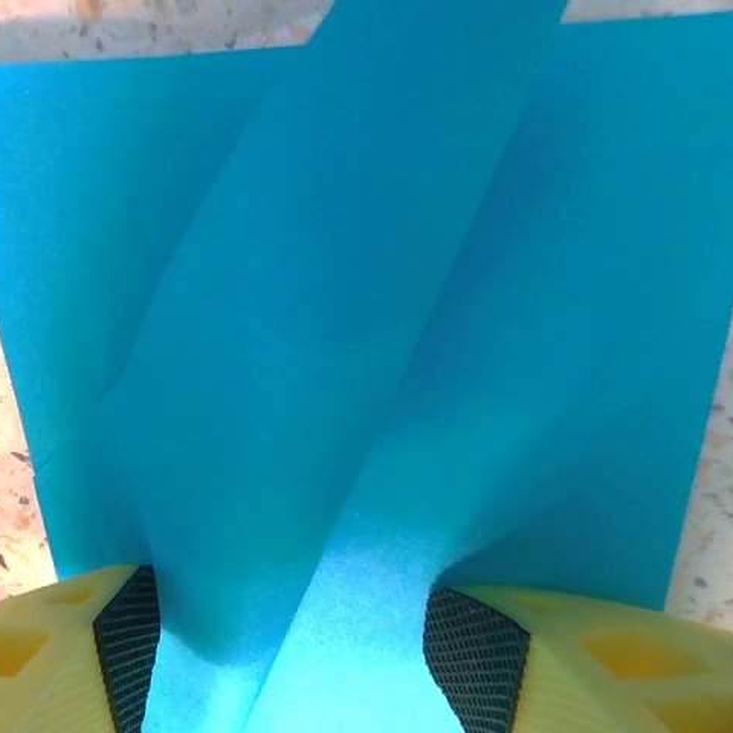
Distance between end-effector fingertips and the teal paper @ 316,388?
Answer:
Looks like 0.036m.
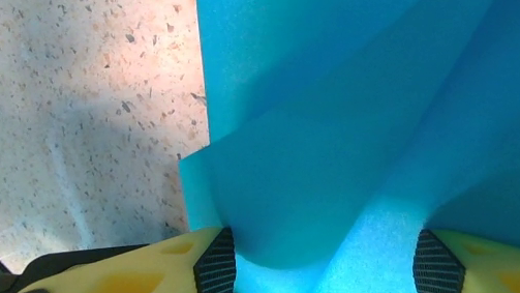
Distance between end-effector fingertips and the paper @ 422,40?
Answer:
Looks like 0.051m.
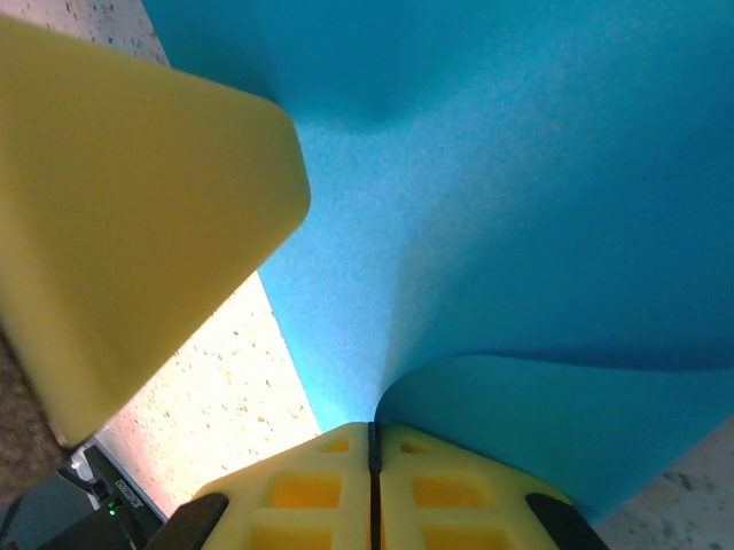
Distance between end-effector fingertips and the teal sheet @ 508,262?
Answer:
Looks like 0.051m.
